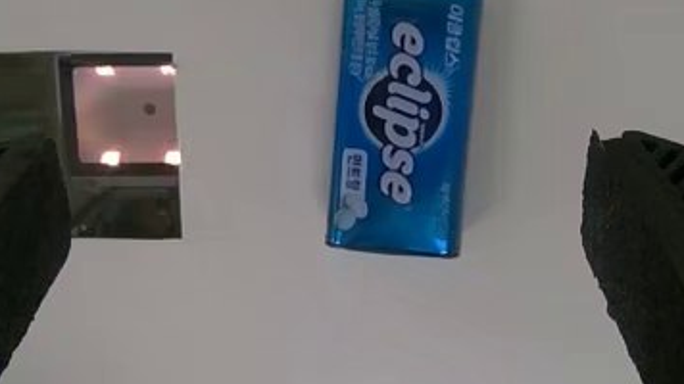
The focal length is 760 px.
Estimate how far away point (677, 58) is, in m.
0.226
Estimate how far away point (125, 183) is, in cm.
24.1
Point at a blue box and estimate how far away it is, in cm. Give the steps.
Position in the image: (410, 35)
Edges: (336, 112), (467, 122)
Apparent size = sqrt((467 - 336)^2 + (122 - 112)^2) = 131 px
True size: about 3.6 cm
Depth = focal length * true size / apparent size = 760 * 3.6 / 131 = 20.9 cm
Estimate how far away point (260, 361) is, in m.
0.247
